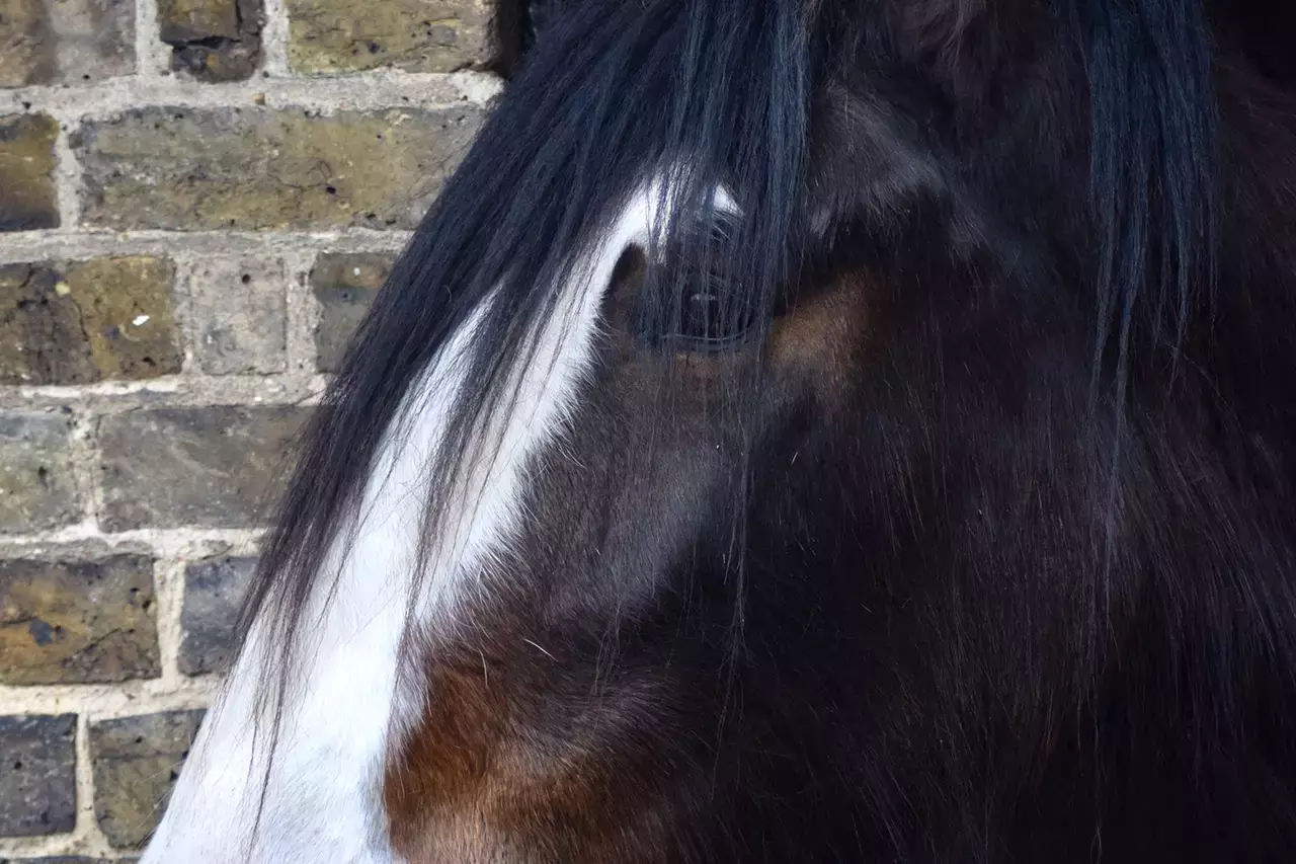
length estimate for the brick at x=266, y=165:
0.192m
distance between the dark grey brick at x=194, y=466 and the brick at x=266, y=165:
0.159m
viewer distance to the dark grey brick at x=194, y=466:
0.880m
